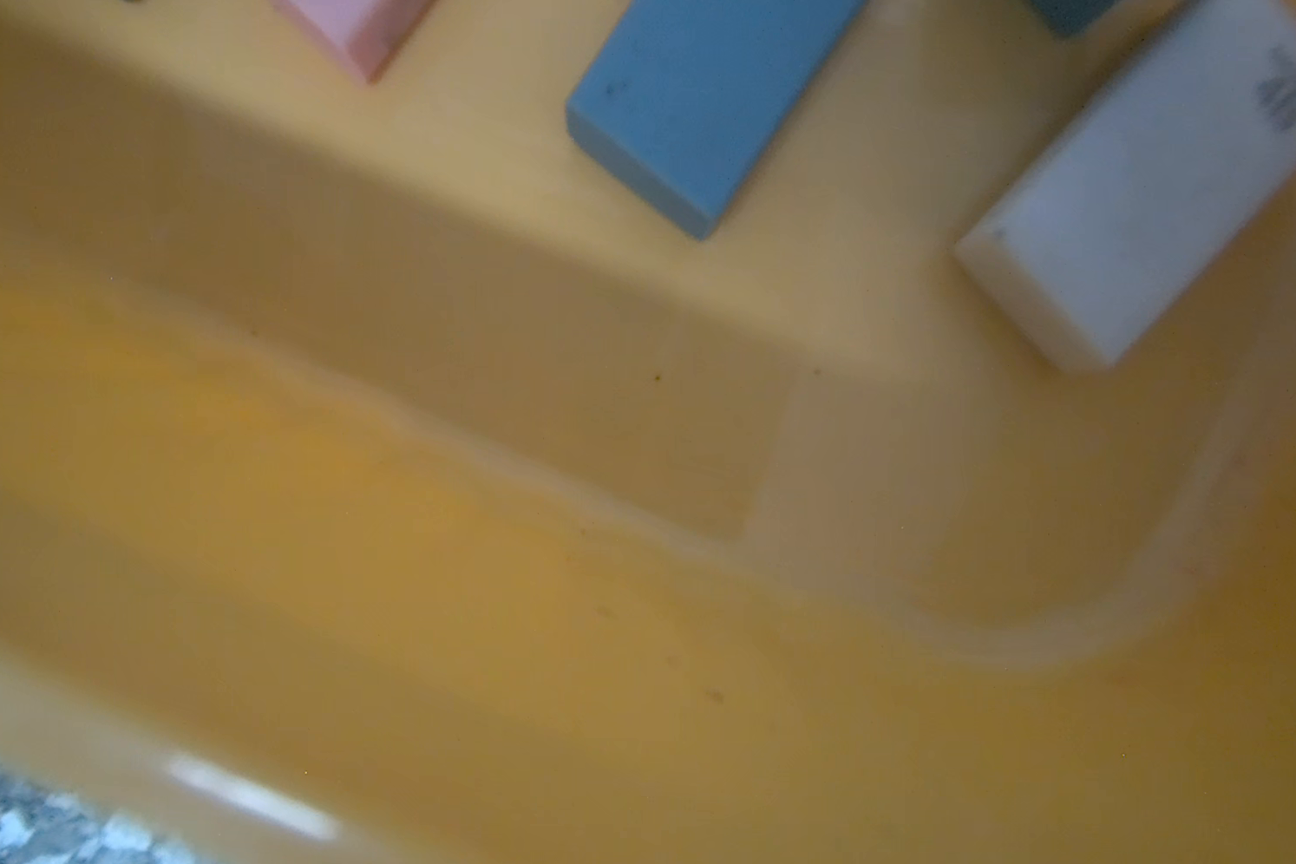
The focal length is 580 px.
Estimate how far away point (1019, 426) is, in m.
0.084
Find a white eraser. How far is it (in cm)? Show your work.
Location: (1151, 182)
Edge pixels: (1088, 106), (1231, 241)
Span in pixels = sqrt((1231 - 1088)^2 + (241 - 106)^2) = 197 px
Real span: about 2.4 cm
Distance = focal length * real span / span in pixels = 580 * 2.4 / 197 = 7.1 cm
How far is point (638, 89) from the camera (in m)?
0.073
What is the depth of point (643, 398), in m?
0.085
